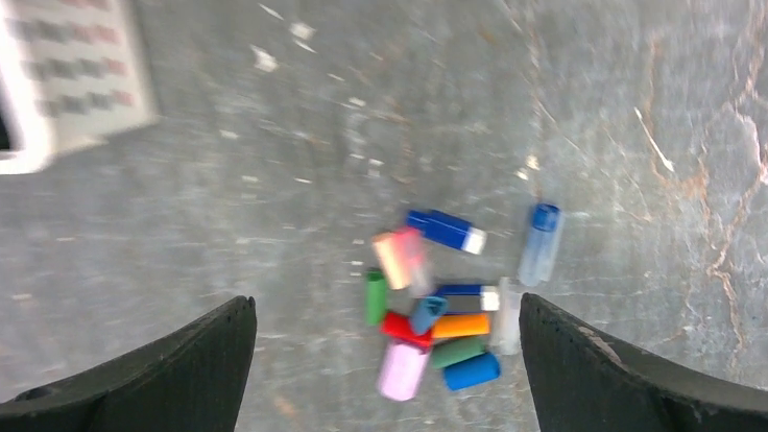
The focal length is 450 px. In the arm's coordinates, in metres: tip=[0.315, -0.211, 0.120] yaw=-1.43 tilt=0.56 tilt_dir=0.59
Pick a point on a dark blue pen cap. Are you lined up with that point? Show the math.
Dark blue pen cap: at (546, 214)
Where the gripper would land: (435, 218)
Offset right in the picture ≈ 0.054 m
Offset up in the picture ≈ 0.004 m
Picture right, in the arm's axes = (cos(yaw), sin(yaw)) = (cos(-1.43), sin(-1.43)) = (0.140, -0.990)
Picture up, in the arm's axes = (-sin(yaw), cos(yaw)) = (0.990, 0.140)
Move = offset right × picture right + offset up × picture up = 0.054 × (0.140, -0.990) + 0.004 × (0.990, 0.140) = (0.012, -0.053) m
Target = tip + move = (0.315, -0.211) + (0.012, -0.053) = (0.327, -0.264) m
Length of the move = √(0.012² + (-0.053)²) = 0.054 m
Lined up (within 0.02 m)? 0.054 ≥ 0.02, so no
